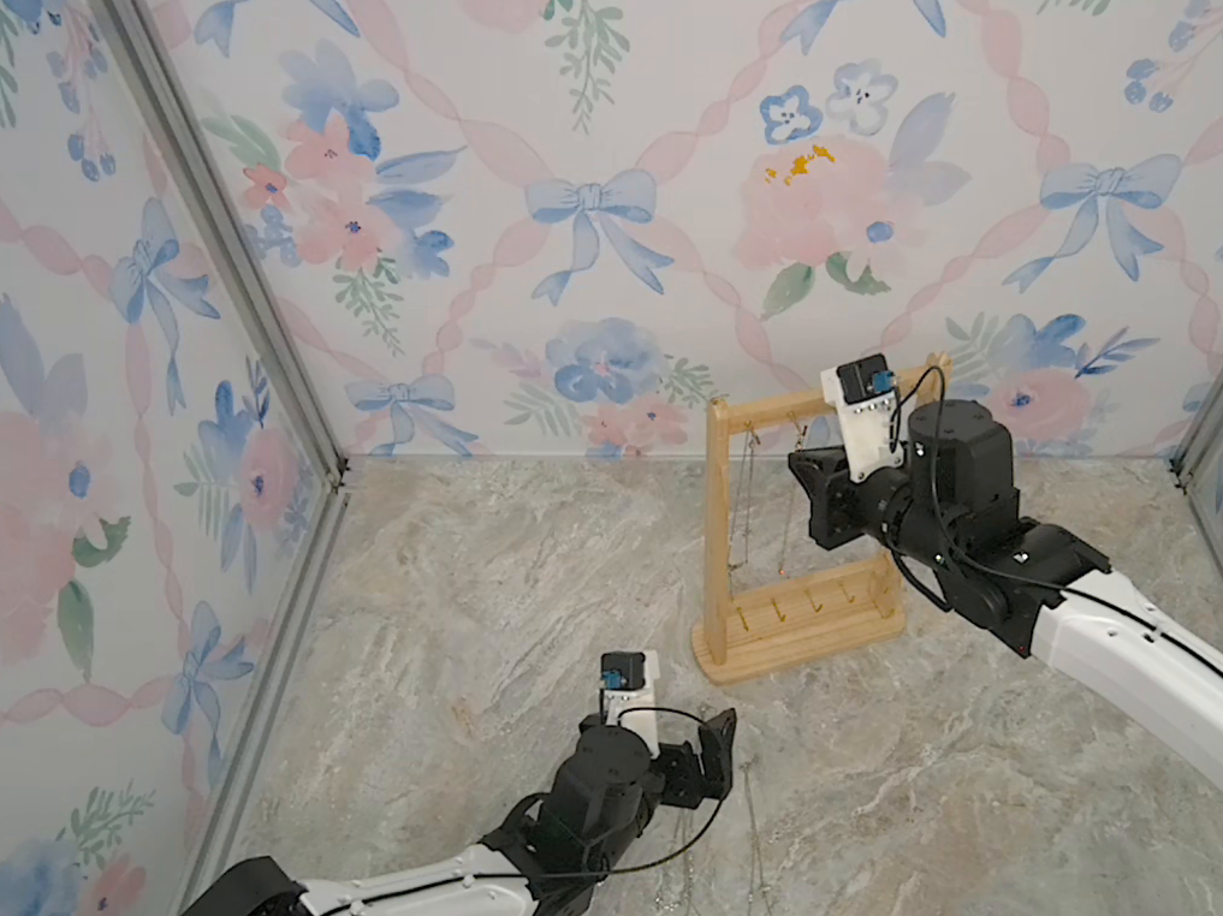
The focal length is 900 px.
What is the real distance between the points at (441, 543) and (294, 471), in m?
0.233
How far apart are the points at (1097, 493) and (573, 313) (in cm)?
72.5
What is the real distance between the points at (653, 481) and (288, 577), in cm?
49.5
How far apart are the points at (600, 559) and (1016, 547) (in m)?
0.628
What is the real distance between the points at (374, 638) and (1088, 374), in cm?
95.1
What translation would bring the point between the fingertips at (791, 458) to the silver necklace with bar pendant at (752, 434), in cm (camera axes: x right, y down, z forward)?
-3.6, -1.9, -2.0
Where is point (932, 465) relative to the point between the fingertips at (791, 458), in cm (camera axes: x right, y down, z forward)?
7.8, 2.5, -18.9
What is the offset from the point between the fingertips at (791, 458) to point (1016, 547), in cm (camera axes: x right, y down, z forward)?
13.4, 8.1, -19.3
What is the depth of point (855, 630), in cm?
105.3
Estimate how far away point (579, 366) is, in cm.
114.8
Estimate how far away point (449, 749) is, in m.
0.967
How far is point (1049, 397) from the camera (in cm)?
119.4
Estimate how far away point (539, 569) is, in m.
1.122
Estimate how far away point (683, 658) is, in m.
1.038
